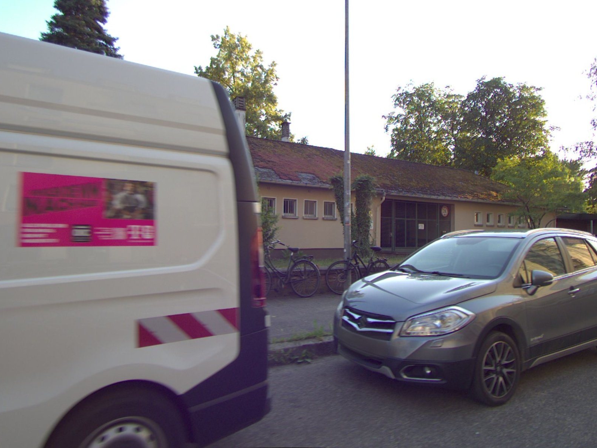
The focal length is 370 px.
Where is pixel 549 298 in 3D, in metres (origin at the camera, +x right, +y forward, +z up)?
(2.59, 3.84, -0.74)

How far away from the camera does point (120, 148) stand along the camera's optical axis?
1.96m

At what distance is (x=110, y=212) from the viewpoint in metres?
1.88

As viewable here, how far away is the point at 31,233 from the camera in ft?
5.50

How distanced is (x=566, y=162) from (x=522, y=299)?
25.8 meters

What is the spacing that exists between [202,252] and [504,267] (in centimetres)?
300

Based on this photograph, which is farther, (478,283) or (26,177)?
(478,283)

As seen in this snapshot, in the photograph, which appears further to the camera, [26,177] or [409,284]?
[409,284]

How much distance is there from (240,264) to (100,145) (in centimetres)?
99

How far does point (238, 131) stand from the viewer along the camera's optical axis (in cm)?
223

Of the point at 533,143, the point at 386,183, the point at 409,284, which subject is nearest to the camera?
the point at 409,284

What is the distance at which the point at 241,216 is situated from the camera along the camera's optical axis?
2.20 metres

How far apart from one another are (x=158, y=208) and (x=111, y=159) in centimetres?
33

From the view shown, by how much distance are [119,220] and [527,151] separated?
119 feet

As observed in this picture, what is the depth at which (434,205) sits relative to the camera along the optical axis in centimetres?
2363

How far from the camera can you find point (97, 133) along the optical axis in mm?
1891

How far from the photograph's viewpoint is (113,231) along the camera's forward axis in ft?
6.13

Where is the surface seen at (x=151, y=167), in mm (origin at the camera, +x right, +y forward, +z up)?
(-817, 2019, 300)

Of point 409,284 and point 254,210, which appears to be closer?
point 254,210

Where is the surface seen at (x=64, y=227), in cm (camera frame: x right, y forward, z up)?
(-112, 173, -2)

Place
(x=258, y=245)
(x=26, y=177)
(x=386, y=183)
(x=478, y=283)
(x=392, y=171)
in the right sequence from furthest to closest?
(x=392, y=171), (x=386, y=183), (x=478, y=283), (x=258, y=245), (x=26, y=177)

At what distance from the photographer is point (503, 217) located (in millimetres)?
25101

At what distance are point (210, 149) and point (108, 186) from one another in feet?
1.98
